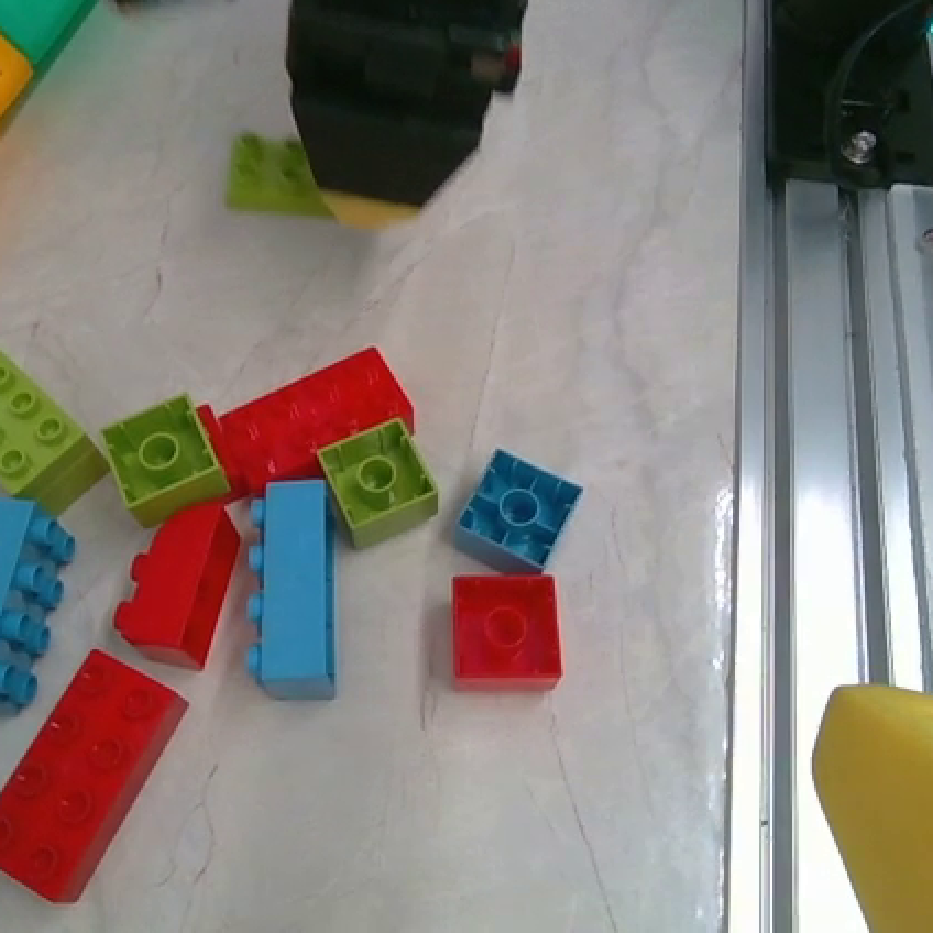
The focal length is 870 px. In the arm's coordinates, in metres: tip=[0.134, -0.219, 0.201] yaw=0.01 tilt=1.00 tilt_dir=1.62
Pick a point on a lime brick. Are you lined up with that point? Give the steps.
Lime brick: pixel (381, 483)
Where the gripper would land if lowered vertically: (424, 856)
Error right in the picture ≈ -0.011 m
Error up in the picture ≈ 0.116 m
Picture right, in the arm's axes = (cos(yaw), sin(yaw)) = (cos(0.01), sin(0.01)) = (1.000, 0.010)
Picture up, in the arm's axes = (-sin(yaw), cos(yaw)) = (-0.010, 1.000)
Move = error right × picture right + error up × picture up = -0.011 × (1.000, 0.010) + 0.116 × (-0.010, 1.000) = (-0.012, 0.116) m
New position = tip + move = (0.134, -0.219) + (-0.012, 0.116) = (0.122, -0.103) m
Length of the move = √((-0.012)² + 0.116²) = 0.117 m
Lined up (within 0.02 m)? 0.117 ≥ 0.02, so no
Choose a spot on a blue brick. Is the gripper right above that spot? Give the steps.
Blue brick: pixel (293, 560)
Where the gripper would land if lowered vertically: (424, 856)
Error right in the picture ≈ -0.036 m
Error up in the picture ≈ 0.080 m
Picture right, in the arm's axes = (cos(yaw), sin(yaw)) = (cos(0.01), sin(0.01)) = (1.000, 0.010)
Picture up, in the arm's axes = (-sin(yaw), cos(yaw)) = (-0.010, 1.000)
Move = error right × picture right + error up × picture up = -0.036 × (1.000, 0.010) + 0.080 × (-0.010, 1.000) = (-0.037, 0.080) m
New position = tip + move = (0.134, -0.219) + (-0.037, 0.080) = (0.097, -0.139) m
Length of the move = √((-0.037)² + 0.080²) = 0.088 m
Lined up (within 0.02 m)? 0.088 ≥ 0.02, so no
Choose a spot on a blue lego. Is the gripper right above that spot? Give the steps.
Blue lego: pixel (513, 520)
Where the gripper would land if lowered vertically: (424, 856)
Error right in the picture ≈ 0.034 m
Error up in the picture ≈ 0.102 m
Picture right, in the arm's axes = (cos(yaw), sin(yaw)) = (cos(0.01), sin(0.01)) = (1.000, 0.010)
Picture up, in the arm's axes = (-sin(yaw), cos(yaw)) = (-0.010, 1.000)
Move = error right × picture right + error up × picture up = 0.034 × (1.000, 0.010) + 0.102 × (-0.010, 1.000) = (0.033, 0.102) m
New position = tip + move = (0.134, -0.219) + (0.033, 0.102) = (0.167, -0.117) m
Length of the move = √(0.033² + 0.102²) = 0.107 m
Lined up (within 0.02 m)? 0.107 ≥ 0.02, so no
